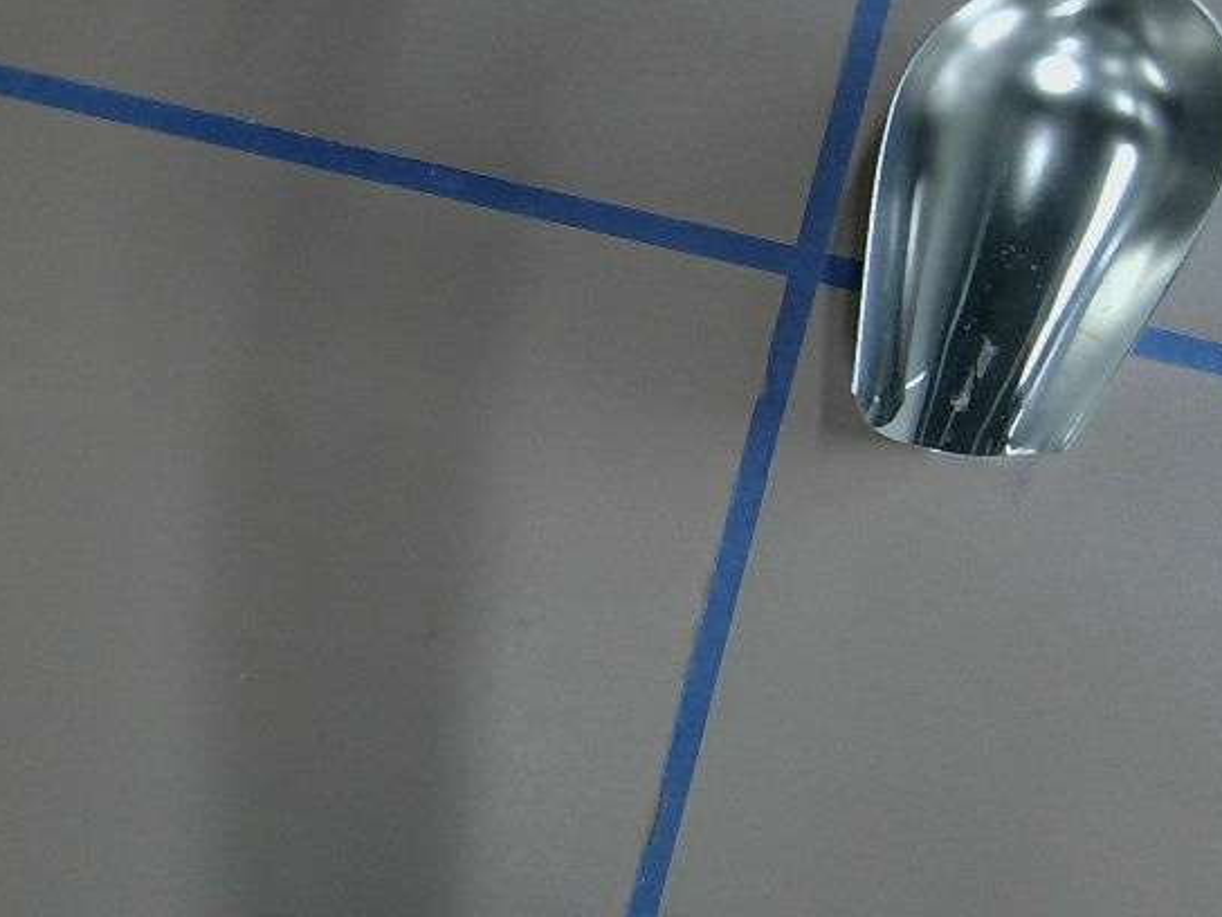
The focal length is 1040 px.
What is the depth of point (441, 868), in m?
0.35
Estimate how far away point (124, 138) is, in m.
0.34
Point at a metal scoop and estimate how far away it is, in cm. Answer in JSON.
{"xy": [1063, 120], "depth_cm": 29.6}
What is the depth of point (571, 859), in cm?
35.2
